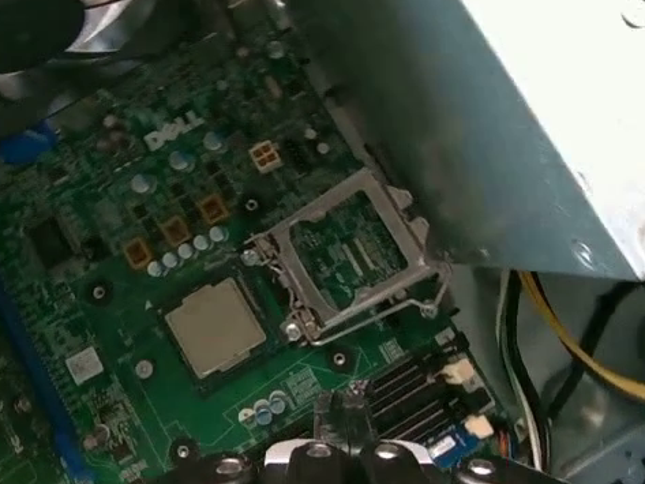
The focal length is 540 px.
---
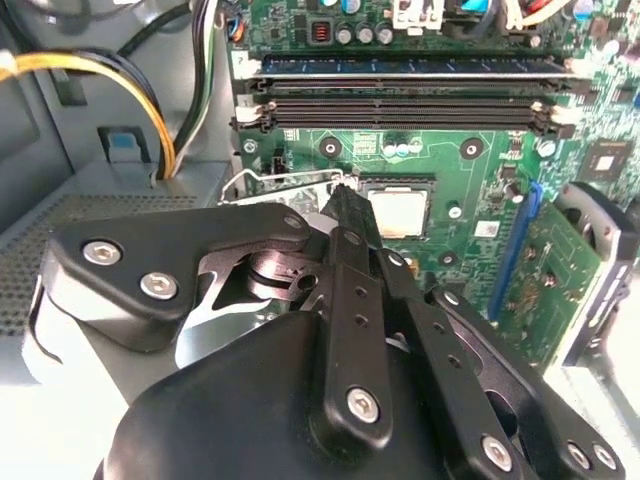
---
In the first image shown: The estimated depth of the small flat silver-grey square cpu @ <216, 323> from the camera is 22.2 centimeters.
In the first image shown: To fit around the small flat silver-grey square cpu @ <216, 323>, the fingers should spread 3.3 centimeters.
